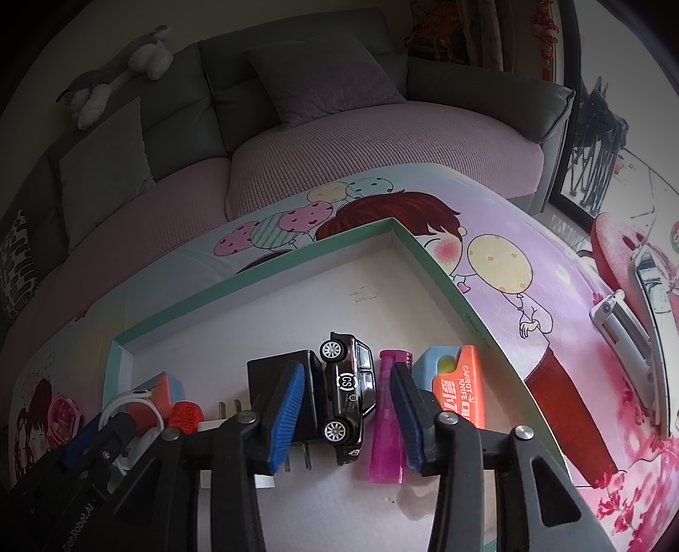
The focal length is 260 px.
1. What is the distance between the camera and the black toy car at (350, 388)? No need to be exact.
The depth is 122 millimetres.
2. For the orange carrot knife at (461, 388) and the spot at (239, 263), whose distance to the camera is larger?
I think the spot at (239, 263).
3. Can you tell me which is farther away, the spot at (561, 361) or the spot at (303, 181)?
The spot at (303, 181) lies farther out.
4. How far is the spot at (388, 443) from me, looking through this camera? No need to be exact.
About 121 millimetres.
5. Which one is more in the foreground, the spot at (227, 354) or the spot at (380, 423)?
The closer one is the spot at (380, 423).
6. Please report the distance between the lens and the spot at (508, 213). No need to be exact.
Roughly 233 millimetres from the viewpoint.
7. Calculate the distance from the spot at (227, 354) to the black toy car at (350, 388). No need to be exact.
Around 112 millimetres.
